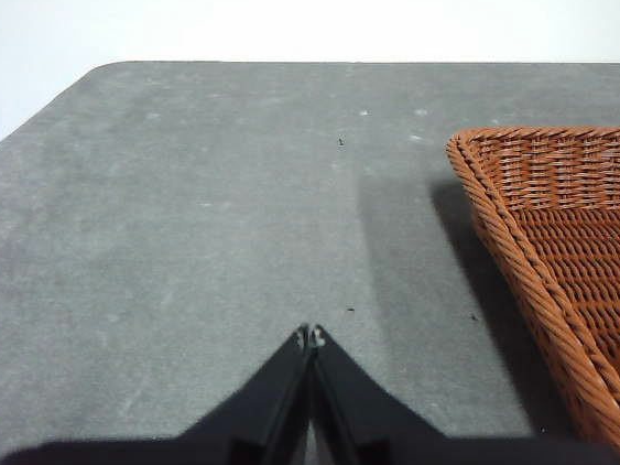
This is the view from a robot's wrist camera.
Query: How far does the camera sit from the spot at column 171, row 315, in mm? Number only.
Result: 300
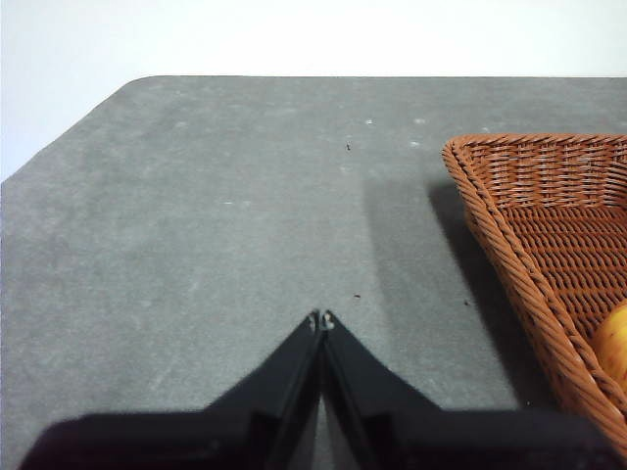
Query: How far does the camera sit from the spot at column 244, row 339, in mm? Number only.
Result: 275
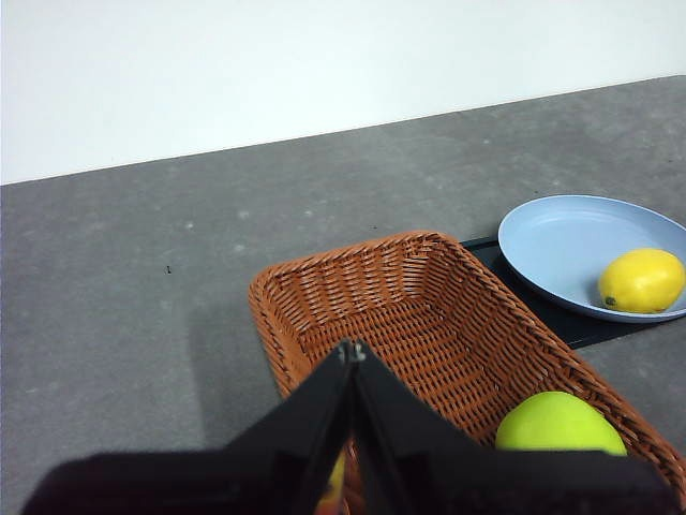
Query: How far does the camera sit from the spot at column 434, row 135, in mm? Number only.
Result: 788
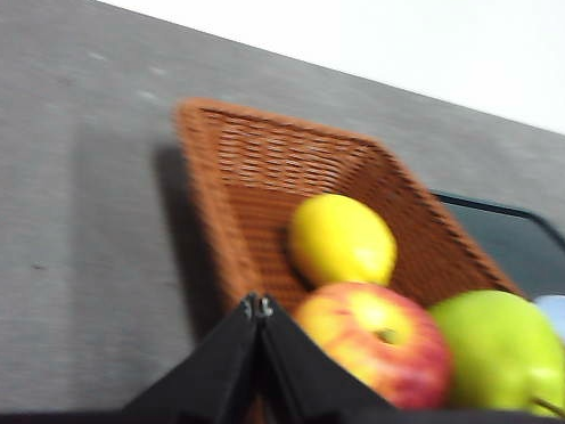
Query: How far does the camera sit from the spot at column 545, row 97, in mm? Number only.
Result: 1021
